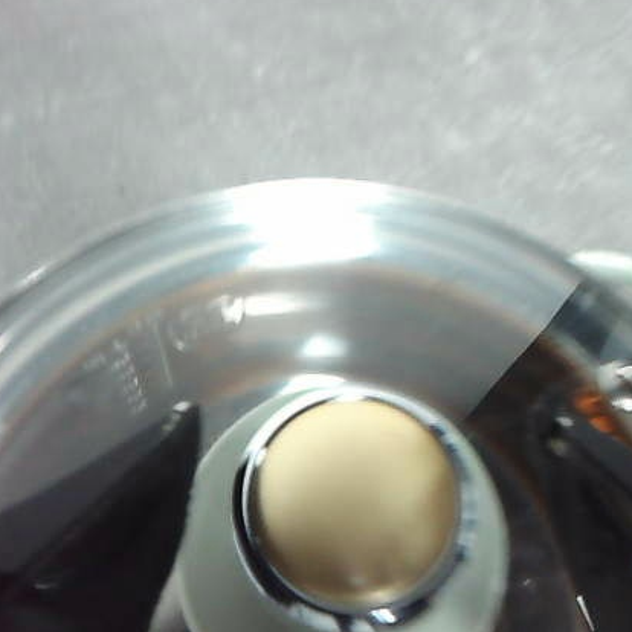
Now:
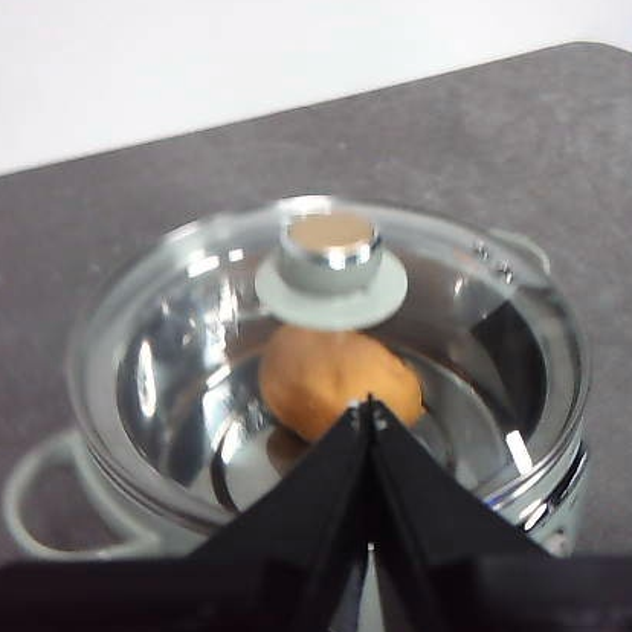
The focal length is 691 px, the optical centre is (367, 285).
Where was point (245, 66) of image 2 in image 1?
out of view
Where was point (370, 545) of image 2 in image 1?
on the gripper
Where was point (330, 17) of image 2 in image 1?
out of view
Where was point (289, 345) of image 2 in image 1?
hidden
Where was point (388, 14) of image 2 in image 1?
out of view
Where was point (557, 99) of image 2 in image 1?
out of view
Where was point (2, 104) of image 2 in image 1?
out of view
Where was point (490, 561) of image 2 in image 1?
on the gripper
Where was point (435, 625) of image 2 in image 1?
on the gripper
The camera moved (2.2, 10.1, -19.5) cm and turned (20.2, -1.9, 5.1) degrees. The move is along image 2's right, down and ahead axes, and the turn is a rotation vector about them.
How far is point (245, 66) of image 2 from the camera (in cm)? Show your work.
Same point in image 1: out of view, so can't triangulate
Depth ≈ 81.5 cm
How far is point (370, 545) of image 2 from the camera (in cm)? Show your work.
Same point in image 1: it moves with the camera, so can't triangulate
Depth ≈ 11.7 cm
